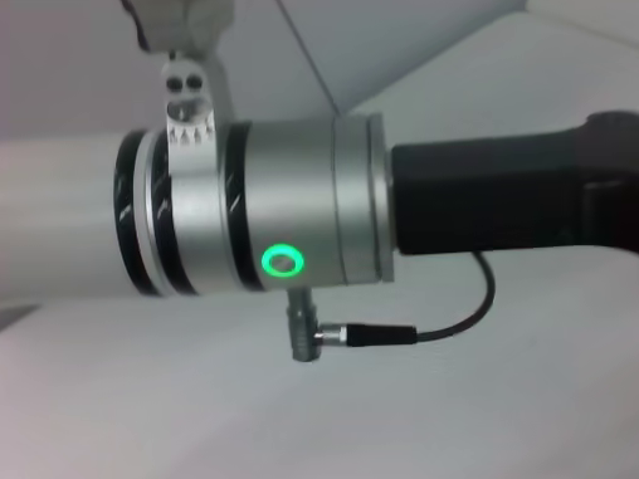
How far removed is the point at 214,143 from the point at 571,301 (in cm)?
25.9

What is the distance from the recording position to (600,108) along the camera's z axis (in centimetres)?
53.4

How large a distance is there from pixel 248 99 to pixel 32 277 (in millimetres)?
472

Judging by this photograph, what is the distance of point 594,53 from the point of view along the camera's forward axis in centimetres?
59.1

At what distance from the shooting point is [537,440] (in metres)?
0.36

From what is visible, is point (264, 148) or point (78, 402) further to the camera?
point (78, 402)

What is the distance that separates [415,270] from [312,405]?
11.2cm

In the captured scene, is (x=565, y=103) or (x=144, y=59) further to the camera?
(x=144, y=59)

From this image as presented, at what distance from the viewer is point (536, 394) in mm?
384

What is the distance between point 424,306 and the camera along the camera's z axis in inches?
18.43

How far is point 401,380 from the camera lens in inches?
17.02

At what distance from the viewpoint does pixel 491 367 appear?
41.0 centimetres

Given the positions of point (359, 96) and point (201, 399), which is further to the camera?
point (359, 96)

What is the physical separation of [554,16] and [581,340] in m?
0.37

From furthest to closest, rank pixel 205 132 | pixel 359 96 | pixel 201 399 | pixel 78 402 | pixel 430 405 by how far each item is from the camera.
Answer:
pixel 359 96, pixel 78 402, pixel 201 399, pixel 430 405, pixel 205 132

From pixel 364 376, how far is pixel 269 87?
1.118 ft

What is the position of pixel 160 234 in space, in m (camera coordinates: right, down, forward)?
(-0.049, -0.002, 0.237)

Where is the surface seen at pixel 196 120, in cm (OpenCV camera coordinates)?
(-3.8, -3.7, 23.5)

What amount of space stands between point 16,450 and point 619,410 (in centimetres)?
40.6

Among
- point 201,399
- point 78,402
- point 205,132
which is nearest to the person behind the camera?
point 205,132

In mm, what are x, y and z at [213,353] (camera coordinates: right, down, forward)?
(-73, 79, 528)

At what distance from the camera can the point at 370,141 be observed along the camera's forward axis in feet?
0.78

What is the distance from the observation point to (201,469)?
1.481 feet
